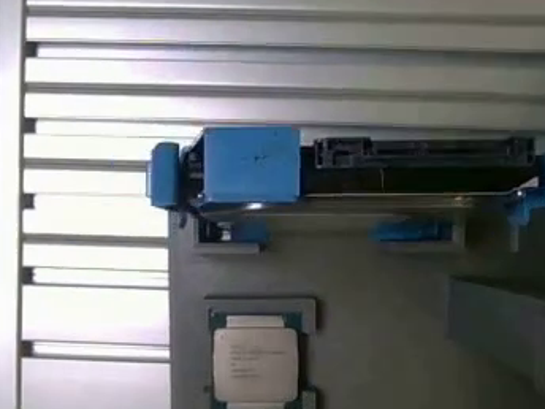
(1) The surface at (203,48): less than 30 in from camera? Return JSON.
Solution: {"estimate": true}
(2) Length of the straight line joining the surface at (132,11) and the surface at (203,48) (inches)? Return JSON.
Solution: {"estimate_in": 1.7}
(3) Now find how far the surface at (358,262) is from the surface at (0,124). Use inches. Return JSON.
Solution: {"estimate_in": 7.9}
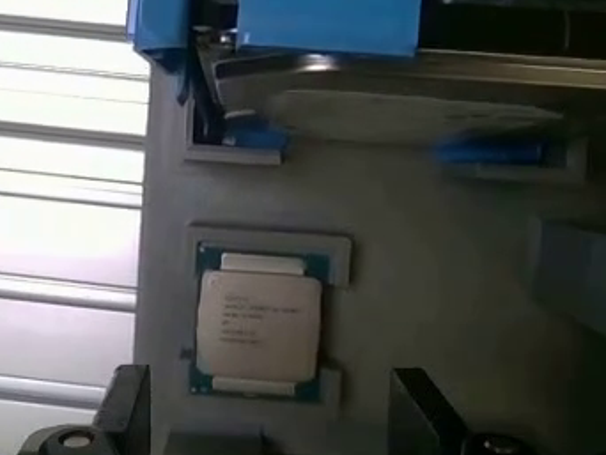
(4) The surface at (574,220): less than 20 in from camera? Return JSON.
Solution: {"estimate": true}
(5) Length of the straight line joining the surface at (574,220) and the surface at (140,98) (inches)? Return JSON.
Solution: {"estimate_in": 6.4}
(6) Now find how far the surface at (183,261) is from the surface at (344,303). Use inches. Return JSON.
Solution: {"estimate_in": 2.4}
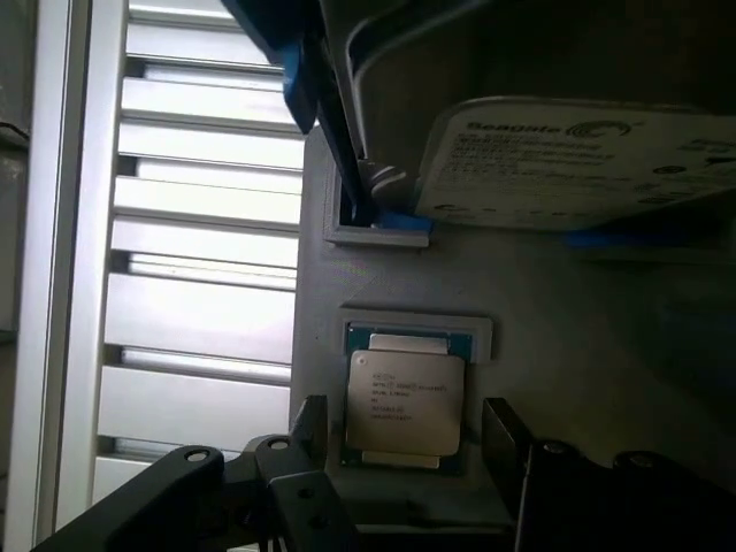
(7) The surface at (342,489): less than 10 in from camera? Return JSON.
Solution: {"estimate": true}
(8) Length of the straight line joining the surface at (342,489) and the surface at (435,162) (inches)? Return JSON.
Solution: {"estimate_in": 5.5}
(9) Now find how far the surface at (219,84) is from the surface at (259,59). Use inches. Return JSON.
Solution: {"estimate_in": 0.8}
